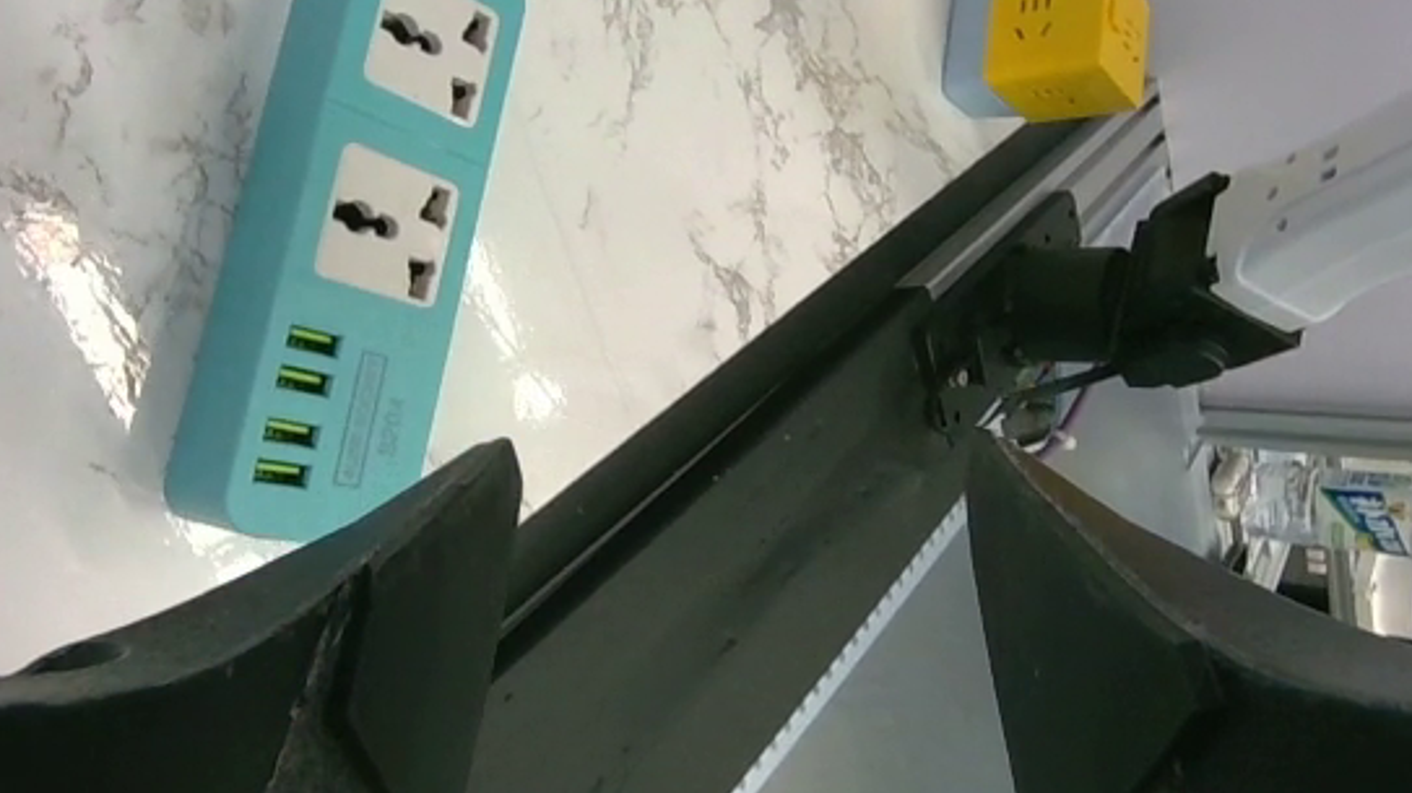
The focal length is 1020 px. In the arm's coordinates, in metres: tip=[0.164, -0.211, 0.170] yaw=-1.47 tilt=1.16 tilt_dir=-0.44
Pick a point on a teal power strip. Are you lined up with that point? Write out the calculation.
Teal power strip: at (331, 323)
Spot straight below the gripper: (305, 423)
Offset right in the image ≈ 0.006 m
Offset up in the image ≈ 0.022 m
Image right, in the arm's axes = (cos(yaw), sin(yaw)) = (cos(-1.47), sin(-1.47)) = (0.101, -0.995)
Image up, in the arm's axes = (-sin(yaw), cos(yaw)) = (0.995, 0.101)
Move = offset right × image right + offset up × image up = 0.006 × (0.101, -0.995) + 0.022 × (0.995, 0.101) = (0.022, -0.004) m
Target = tip + move = (0.164, -0.211) + (0.022, -0.004) = (0.186, -0.215) m
Length of the move = √(0.022² + (-0.004)²) = 0.022 m
Lined up (within 0.02 m)? 0.022 ≥ 0.02, so no
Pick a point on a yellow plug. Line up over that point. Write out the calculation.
Yellow plug: at (1072, 19)
Spot straight below the gripper: (305, 423)
Offset right in the image ≈ 0.344 m
Offset up in the image ≈ 0.171 m
Image right, in the arm's axes = (cos(yaw), sin(yaw)) = (cos(-1.47), sin(-1.47)) = (0.101, -0.995)
Image up, in the arm's axes = (-sin(yaw), cos(yaw)) = (0.995, 0.101)
Move = offset right × image right + offset up × image up = 0.344 × (0.101, -0.995) + 0.171 × (0.995, 0.101) = (0.205, -0.325) m
Target = tip + move = (0.164, -0.211) + (0.205, -0.325) = (0.369, -0.536) m
Length of the move = √(0.205² + (-0.325)²) = 0.384 m
Lined up to begin with (within 0.02 m)? 0.384 ≥ 0.02, so no
